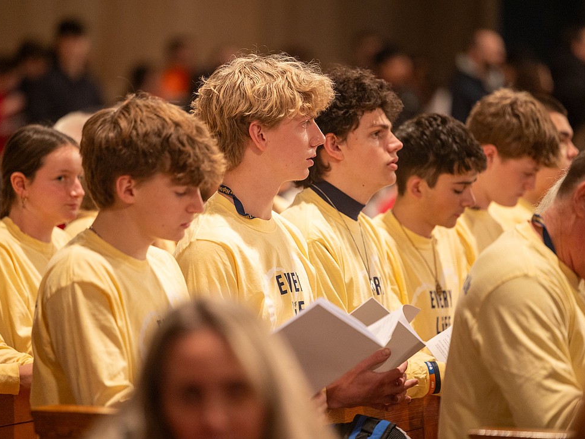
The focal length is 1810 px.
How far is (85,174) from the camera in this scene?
552 centimetres

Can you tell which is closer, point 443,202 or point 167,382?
point 167,382

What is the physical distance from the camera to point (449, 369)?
18.4ft

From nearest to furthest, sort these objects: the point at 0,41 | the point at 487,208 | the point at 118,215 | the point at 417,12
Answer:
the point at 118,215, the point at 487,208, the point at 0,41, the point at 417,12

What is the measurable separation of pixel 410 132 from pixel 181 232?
3.68m

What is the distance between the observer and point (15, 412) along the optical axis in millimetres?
6597

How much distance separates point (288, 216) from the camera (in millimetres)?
7660

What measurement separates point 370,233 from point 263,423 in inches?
187

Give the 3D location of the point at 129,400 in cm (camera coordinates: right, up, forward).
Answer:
(-33, -36, 363)

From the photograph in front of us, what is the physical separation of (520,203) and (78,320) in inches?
257

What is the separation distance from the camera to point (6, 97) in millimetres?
17799

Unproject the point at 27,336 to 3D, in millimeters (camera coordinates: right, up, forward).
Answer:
(-1098, -483, 7479)

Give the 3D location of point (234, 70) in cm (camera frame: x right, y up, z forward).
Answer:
(-22, 57, 689)

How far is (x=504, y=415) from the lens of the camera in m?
5.35

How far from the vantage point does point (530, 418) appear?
5019 millimetres

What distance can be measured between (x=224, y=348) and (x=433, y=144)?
539 cm

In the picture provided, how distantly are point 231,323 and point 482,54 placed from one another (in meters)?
17.8

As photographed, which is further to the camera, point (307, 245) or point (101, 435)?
point (307, 245)

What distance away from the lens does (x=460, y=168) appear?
28.4 feet

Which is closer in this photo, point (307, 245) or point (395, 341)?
point (395, 341)

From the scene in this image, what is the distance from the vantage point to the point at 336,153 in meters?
7.81

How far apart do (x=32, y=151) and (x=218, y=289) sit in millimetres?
2197

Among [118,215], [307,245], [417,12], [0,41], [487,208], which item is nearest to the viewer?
[118,215]
